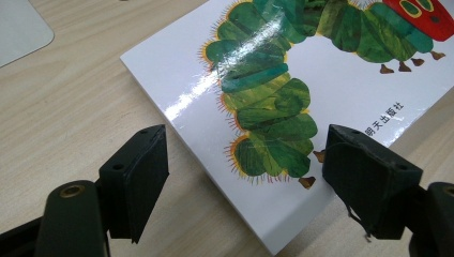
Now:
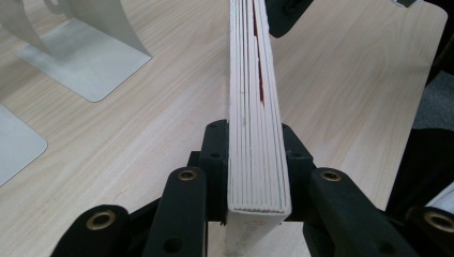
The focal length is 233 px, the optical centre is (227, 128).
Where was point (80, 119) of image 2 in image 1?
[99, 16]
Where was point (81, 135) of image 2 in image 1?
[96, 34]
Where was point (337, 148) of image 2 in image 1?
[451, 124]
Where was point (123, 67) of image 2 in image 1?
out of view
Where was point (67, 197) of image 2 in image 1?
[62, 104]
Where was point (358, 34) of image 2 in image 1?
out of view
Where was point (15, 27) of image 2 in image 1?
out of view
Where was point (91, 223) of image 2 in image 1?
on the gripper
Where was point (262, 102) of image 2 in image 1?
moved
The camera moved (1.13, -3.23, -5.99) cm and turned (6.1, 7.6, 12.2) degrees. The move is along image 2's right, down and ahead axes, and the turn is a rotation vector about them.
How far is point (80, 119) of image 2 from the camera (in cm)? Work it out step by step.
In image 1: (99, 16)
Lens distortion: small
Without the rotation = (99, 16) rotated by (-6.1, -7.6, -12.2) degrees = (42, 70)
Disparity in y = 70 - 119 = -49 px
Pixels from centre = 70 - 128 = -58 px
Depth = (focal length * move down - pixels from centre * move ahead) / disparity = (233 * (-3.23) - (-58) * (-5.99)) / (-49) = (-752.59 - 347.42) / (-49) = -1100.01 / (-49) = 22.4 cm
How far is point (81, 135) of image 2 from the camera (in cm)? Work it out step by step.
In image 1: (96, 34)
Lens distortion: small
Without the rotation = (96, 34) rotated by (-6.1, -7.6, -12.2) degrees = (41, 89)
Disparity in y = 89 - 135 = -46 px
Pixels from centre = 89 - 128 = -39 px
Depth = (focal length * move down - pixels from centre * move ahead) / disparity = (233 * (-3.23) - (-39) * (-5.99)) / (-46) = (-752.59 - 233.61) / (-46) = -986.2 / (-46) = 21.4 cm
